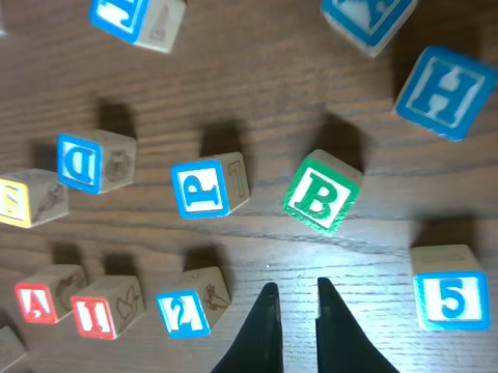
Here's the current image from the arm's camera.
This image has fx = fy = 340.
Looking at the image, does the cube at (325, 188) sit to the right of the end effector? yes
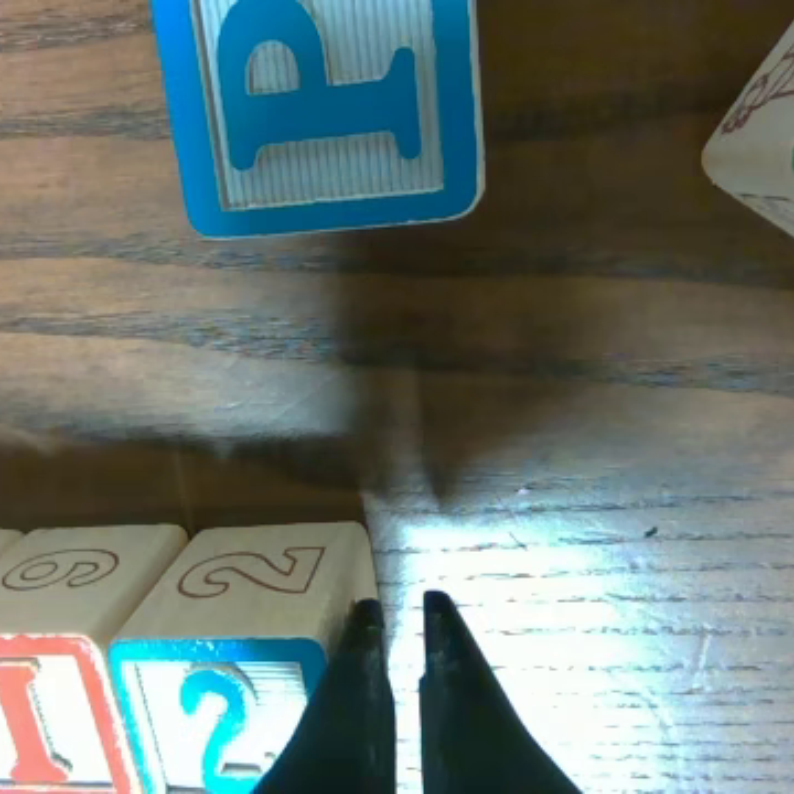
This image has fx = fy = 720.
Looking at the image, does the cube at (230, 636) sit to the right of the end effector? no
